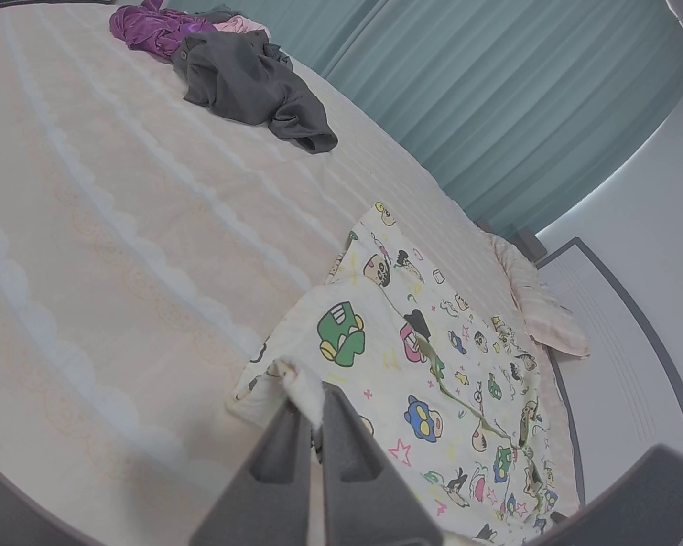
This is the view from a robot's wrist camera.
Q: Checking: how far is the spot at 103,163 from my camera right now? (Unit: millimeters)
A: 129 mm.
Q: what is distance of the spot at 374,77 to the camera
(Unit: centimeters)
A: 120.1 cm.
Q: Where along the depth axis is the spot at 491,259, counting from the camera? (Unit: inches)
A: 38.2 in.
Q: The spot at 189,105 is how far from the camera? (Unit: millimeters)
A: 238 mm.
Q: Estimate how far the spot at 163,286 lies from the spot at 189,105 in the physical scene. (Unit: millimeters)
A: 263 mm.
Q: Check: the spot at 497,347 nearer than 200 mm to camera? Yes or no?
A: No.
